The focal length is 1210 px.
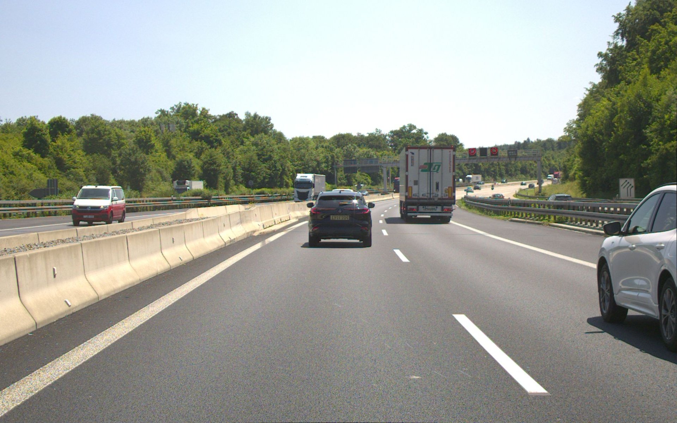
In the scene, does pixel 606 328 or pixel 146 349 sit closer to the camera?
pixel 146 349

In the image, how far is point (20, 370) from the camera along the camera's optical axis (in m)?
10.3

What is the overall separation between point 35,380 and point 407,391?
9.94 ft

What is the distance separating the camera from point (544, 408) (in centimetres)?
868

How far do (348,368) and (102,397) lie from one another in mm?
2436

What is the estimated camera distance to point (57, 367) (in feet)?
34.6

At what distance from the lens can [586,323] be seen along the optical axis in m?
14.4

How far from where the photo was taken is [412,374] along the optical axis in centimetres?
1031

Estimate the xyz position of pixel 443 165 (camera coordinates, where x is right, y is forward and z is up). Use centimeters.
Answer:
(544, 6122, 208)

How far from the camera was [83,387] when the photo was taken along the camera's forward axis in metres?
9.42

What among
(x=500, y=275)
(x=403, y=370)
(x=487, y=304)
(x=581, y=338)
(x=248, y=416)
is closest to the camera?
(x=248, y=416)

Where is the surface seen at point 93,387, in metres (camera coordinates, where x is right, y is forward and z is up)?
(-1.88, 9.37, -1.39)

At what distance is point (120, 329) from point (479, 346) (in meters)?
4.07

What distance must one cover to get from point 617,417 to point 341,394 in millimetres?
2073

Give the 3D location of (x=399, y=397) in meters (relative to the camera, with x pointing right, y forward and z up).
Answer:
(0.47, 9.00, -1.41)

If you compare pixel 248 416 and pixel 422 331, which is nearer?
pixel 248 416

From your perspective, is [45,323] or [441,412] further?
[45,323]

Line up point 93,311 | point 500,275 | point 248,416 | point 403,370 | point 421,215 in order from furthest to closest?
point 421,215
point 500,275
point 93,311
point 403,370
point 248,416

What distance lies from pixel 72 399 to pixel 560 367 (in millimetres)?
4251

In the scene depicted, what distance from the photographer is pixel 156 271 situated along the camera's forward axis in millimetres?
21046

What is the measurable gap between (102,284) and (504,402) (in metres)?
9.19

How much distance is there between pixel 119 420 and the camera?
805 cm

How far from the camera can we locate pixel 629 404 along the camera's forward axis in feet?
29.1
